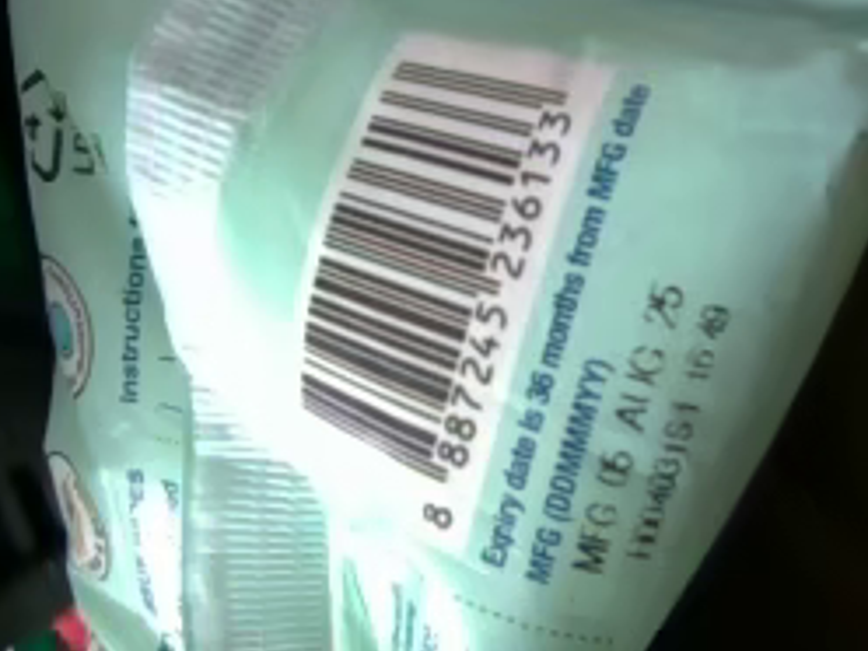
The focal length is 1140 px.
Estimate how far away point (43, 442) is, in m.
0.13
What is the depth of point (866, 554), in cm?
7.6
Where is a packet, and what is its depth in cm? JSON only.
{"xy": [533, 106], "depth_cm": 7.2}
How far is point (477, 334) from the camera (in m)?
0.07
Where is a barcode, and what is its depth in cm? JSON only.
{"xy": [456, 176], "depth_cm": 7.5}
